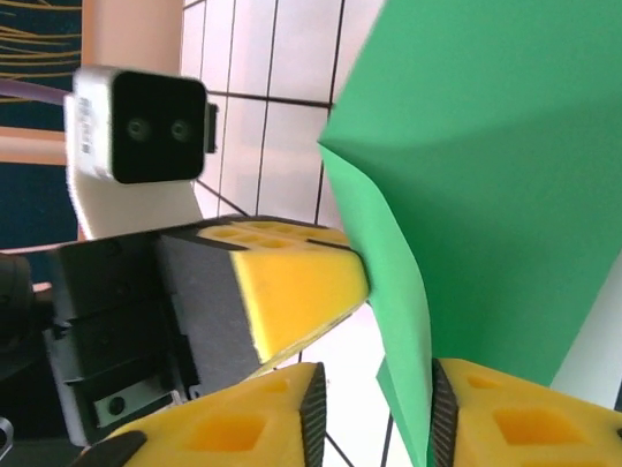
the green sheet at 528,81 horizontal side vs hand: right
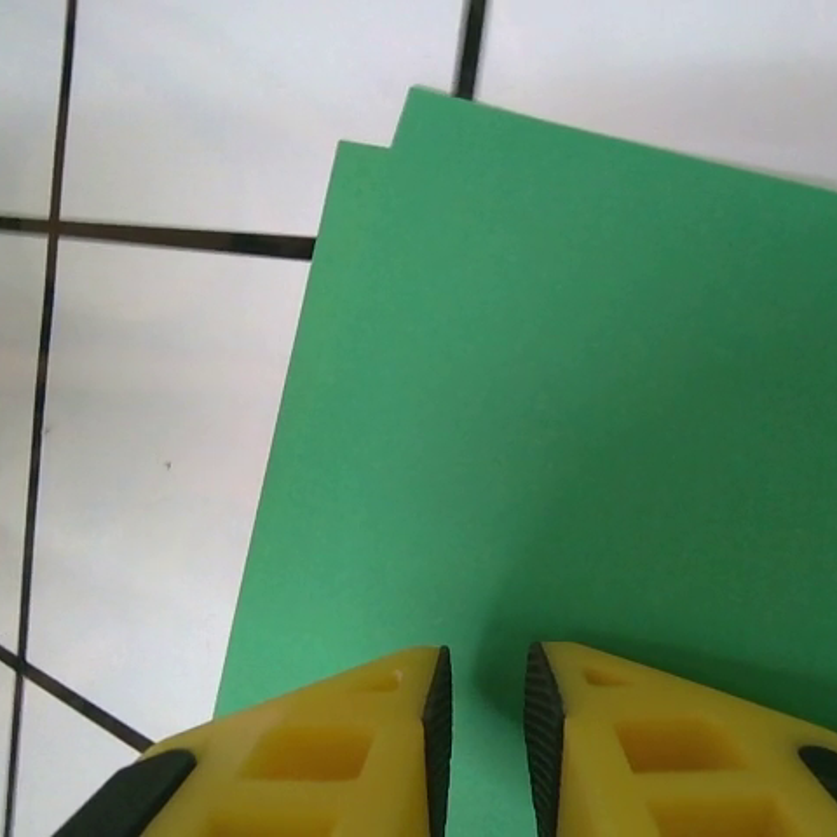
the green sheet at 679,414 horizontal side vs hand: right
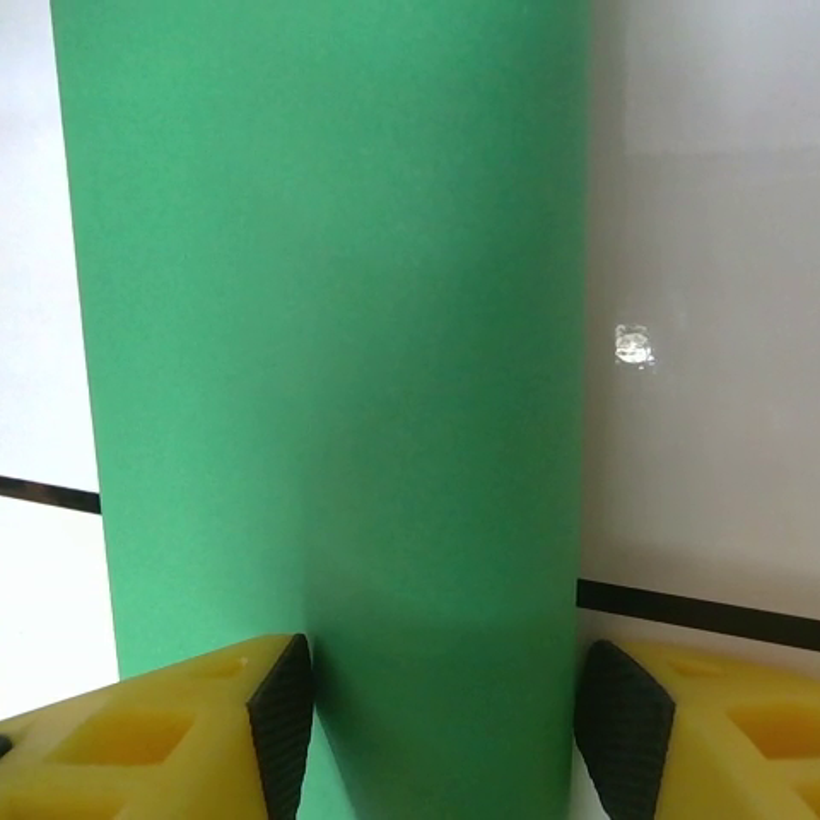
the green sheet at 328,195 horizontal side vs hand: left
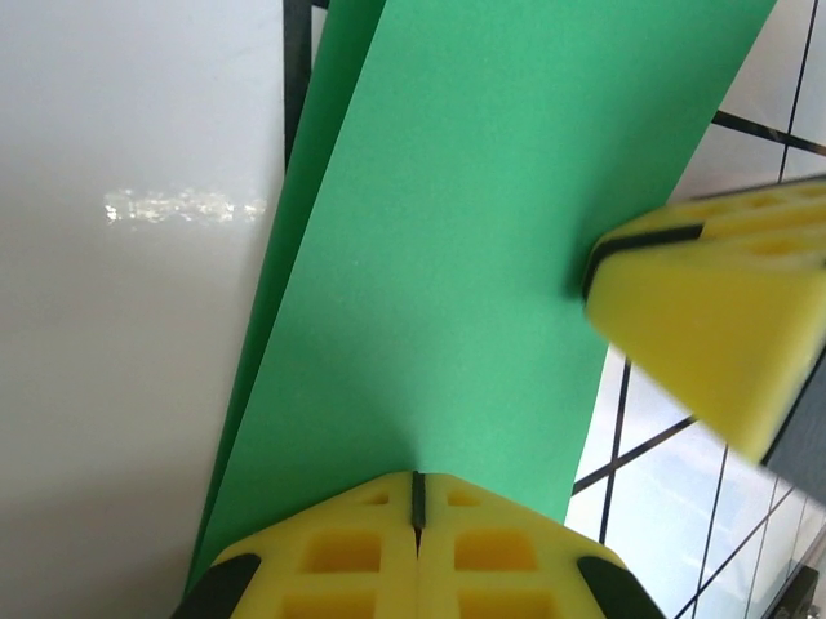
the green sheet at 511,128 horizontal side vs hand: right
